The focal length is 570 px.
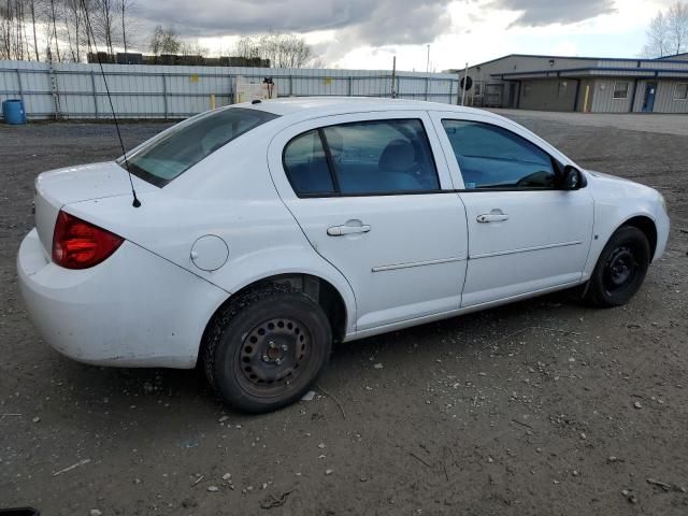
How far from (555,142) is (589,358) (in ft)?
54.2

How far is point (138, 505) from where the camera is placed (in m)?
2.45

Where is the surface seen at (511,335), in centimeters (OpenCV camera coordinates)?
(123, 57, 418)

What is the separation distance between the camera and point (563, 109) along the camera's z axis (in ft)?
148

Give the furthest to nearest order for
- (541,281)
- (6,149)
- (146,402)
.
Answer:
(6,149)
(541,281)
(146,402)

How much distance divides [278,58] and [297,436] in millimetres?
51452

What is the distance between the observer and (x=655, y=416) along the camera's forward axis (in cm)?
318

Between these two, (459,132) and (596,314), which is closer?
(459,132)

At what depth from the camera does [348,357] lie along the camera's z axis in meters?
3.86

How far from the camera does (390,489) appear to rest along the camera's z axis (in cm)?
258

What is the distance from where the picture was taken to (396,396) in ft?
11.0

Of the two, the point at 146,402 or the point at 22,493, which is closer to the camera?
the point at 22,493

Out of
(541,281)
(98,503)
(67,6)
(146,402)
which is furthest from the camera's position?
(67,6)

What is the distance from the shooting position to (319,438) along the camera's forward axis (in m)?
2.95

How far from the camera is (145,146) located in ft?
12.1

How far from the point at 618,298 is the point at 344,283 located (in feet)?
8.98

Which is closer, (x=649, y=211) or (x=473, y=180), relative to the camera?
(x=473, y=180)

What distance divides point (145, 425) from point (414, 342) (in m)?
1.90

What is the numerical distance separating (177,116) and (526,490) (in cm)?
2639

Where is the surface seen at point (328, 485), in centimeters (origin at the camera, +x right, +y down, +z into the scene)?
(-7, 104, 261)

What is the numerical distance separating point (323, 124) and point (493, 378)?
189 centimetres

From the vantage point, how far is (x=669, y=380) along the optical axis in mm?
3578

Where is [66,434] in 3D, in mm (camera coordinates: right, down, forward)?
(-1427, 908, 2912)
